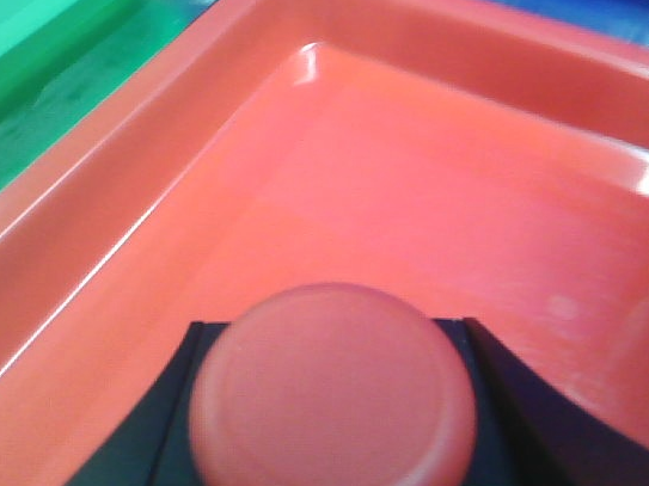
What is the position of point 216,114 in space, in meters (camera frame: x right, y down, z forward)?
(-0.042, -0.050, 0.227)

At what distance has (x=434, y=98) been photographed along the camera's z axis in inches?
9.37

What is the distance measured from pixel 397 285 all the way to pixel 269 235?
0.047m

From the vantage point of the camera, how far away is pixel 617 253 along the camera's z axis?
0.198 meters

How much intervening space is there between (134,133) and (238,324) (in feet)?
0.422

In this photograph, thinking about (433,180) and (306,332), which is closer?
(306,332)

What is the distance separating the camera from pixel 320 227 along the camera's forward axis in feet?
0.669

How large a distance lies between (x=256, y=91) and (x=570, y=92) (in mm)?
122

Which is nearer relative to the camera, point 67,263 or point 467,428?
point 467,428

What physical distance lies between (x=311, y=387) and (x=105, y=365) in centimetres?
11.5

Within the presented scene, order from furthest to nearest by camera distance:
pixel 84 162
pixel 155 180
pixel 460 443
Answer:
pixel 155 180 → pixel 84 162 → pixel 460 443

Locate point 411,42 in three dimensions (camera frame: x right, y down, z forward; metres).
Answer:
(0.035, -0.081, 0.232)

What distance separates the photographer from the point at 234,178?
216mm

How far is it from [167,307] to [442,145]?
0.118m

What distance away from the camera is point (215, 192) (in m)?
0.212

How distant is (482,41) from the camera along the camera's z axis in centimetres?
21.9

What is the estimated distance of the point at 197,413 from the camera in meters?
0.078

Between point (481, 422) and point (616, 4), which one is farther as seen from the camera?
point (616, 4)

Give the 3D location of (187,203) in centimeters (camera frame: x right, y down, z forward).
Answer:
(-4.9, -1.4, 20.9)

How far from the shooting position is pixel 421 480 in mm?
72

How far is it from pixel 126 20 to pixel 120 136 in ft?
0.366

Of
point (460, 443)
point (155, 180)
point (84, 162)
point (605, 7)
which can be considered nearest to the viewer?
point (460, 443)

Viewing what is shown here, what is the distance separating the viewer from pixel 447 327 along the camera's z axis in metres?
0.106
